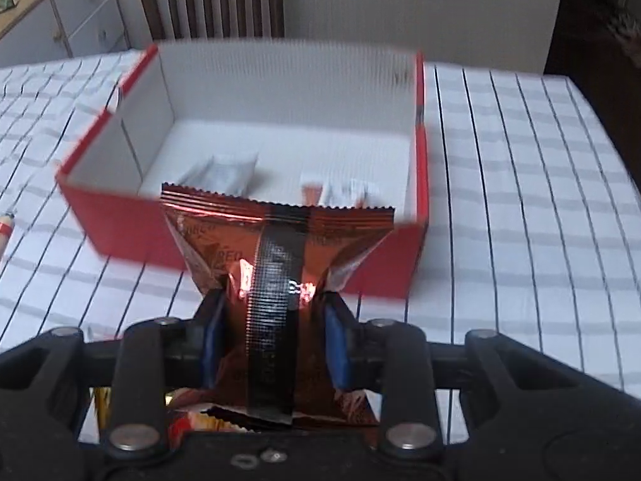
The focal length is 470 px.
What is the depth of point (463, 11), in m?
1.174
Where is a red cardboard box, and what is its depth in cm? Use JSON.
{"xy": [325, 110], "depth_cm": 49.9}
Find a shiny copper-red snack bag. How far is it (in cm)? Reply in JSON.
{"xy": [276, 256], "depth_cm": 13.4}
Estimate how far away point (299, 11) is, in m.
1.256
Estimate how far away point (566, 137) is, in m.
0.482
